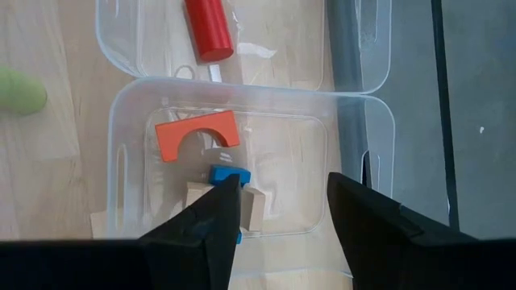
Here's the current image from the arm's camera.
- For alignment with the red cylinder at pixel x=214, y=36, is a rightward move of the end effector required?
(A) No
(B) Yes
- (A) No
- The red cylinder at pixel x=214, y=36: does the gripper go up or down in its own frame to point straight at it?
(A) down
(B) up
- (B) up
